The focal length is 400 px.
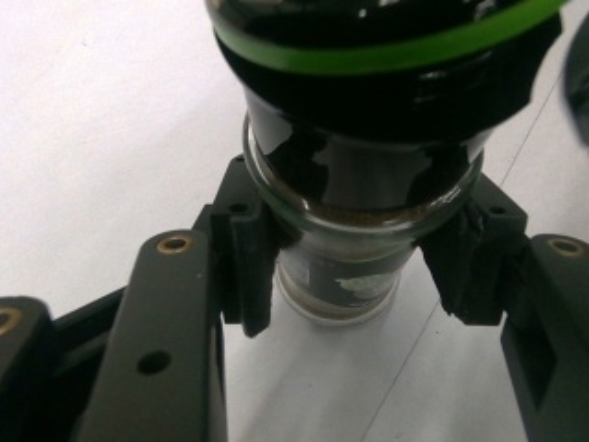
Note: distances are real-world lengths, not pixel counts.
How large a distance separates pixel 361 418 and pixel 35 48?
21.0 centimetres

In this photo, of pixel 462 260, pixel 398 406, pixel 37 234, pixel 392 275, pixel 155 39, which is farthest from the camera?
pixel 155 39

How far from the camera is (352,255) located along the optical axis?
67mm

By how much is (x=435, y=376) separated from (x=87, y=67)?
19.2 centimetres

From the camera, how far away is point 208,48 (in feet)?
0.620

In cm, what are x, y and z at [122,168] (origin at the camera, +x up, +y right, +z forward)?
(2.1, -6.7, 16.2)

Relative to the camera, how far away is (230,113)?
172 millimetres

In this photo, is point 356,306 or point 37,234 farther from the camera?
point 37,234

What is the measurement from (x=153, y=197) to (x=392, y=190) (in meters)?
0.123

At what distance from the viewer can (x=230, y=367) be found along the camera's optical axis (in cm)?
12.7

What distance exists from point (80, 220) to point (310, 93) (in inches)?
5.49

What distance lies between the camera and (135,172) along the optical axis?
0.528 ft

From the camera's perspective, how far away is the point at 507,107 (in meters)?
0.043

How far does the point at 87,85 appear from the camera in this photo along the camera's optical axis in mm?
181

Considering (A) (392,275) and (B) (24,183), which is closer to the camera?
(A) (392,275)

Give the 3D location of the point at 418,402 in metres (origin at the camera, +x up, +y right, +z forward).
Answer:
(-0.056, 0.038, 0.120)

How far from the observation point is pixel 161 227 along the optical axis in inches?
5.90

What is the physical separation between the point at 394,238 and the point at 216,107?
0.134 meters

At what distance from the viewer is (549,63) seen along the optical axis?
0.582ft

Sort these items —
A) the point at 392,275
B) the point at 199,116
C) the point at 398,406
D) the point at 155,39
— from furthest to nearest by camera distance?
the point at 155,39
the point at 199,116
the point at 398,406
the point at 392,275

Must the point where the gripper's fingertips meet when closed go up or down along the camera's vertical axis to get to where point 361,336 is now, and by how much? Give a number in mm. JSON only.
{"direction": "down", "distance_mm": 42}

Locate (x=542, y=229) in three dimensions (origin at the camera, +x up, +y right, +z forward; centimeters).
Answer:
(-0.3, 9.3, 14.3)

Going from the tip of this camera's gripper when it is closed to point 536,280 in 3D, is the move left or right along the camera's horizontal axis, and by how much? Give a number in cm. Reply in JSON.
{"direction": "right", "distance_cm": 1.9}

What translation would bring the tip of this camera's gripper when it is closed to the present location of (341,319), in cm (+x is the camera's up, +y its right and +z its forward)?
(-3.4, 0.2, 1.3)

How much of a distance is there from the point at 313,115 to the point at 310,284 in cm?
5.6

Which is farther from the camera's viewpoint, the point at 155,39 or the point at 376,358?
the point at 155,39

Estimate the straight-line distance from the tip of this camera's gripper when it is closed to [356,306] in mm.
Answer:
28
